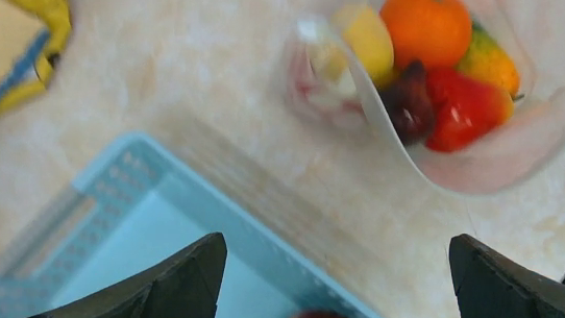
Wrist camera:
To reach the dark red fruit @ <406, 100>, does the blue basket @ <137, 206> need to go left or right, judging by the image?
right
width of the dark red fruit @ <406, 100> more than 8 cm? (yes/no)
no
Ignoring horizontal offset, is the dark red fruit @ <406, 100> down or up from the blue basket @ <137, 206> in the frame?
up
